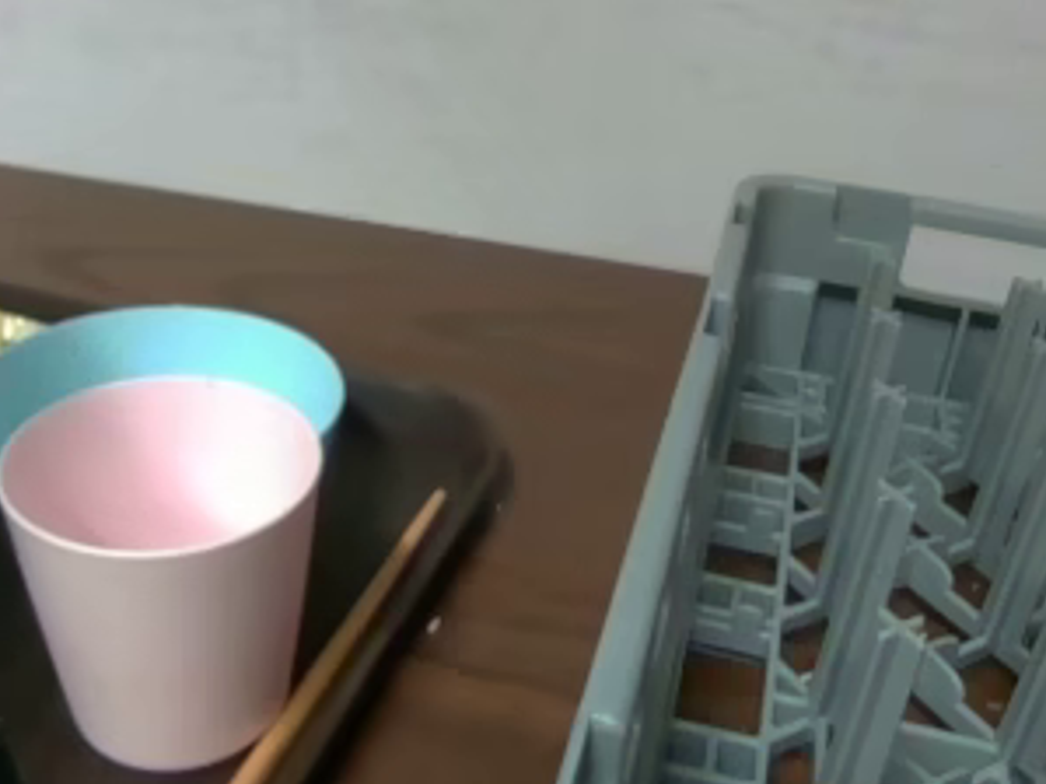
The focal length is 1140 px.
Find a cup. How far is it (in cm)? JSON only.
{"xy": [162, 470], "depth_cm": 30.4}
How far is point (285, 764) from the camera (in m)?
0.293
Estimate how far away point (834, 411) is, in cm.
47.0
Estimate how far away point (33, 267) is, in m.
0.548
